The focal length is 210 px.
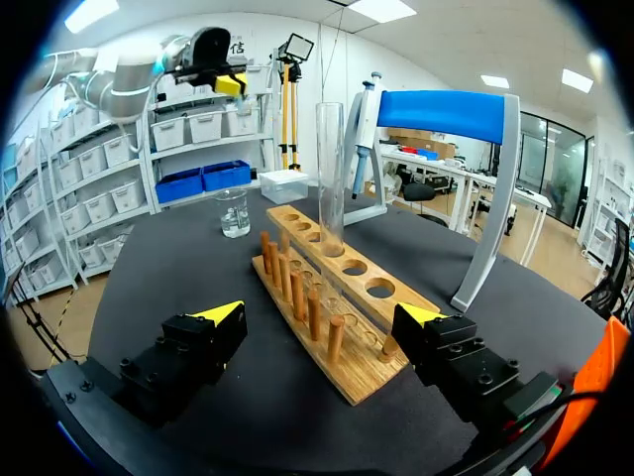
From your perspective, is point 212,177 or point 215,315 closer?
point 215,315

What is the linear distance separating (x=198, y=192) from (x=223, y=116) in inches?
26.08

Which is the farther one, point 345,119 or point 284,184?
point 345,119

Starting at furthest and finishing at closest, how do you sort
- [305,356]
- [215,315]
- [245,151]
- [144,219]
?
1. [245,151]
2. [144,219]
3. [305,356]
4. [215,315]

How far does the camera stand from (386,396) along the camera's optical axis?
131 mm

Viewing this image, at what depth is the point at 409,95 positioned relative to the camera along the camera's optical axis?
25.1 cm

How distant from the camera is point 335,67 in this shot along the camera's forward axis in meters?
2.193

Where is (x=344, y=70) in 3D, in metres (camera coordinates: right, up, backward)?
(0.324, 2.248, -2.276)

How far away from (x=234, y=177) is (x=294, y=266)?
1.566 m

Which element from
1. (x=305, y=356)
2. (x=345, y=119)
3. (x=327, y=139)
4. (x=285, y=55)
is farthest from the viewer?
(x=345, y=119)

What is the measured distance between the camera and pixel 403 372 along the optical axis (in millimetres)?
151

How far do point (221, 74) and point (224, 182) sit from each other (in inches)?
58.79

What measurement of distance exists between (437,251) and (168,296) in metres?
0.443

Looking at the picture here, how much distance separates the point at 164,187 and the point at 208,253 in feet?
4.859

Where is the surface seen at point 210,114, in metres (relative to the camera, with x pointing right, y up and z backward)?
(-0.855, 0.907, -1.266)

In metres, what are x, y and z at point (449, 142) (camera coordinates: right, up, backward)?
(3.309, 2.308, -4.294)

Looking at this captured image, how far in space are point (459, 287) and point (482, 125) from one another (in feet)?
0.727

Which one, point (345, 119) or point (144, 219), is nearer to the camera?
point (144, 219)

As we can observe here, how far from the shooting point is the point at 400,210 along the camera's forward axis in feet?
1.642

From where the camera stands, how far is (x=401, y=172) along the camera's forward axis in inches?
122.45

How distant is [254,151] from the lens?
2.134 metres

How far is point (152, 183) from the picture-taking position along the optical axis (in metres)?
1.265

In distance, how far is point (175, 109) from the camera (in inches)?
51.29
